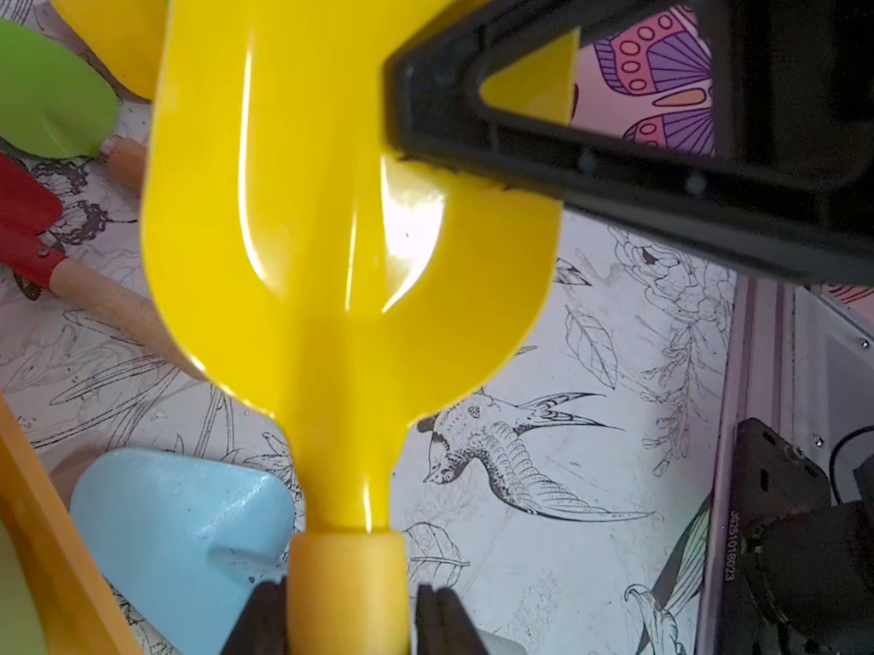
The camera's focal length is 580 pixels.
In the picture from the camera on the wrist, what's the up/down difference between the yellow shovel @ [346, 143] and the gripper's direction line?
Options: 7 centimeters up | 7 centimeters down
7 centimeters up
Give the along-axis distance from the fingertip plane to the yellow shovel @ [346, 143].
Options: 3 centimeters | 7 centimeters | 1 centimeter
3 centimeters
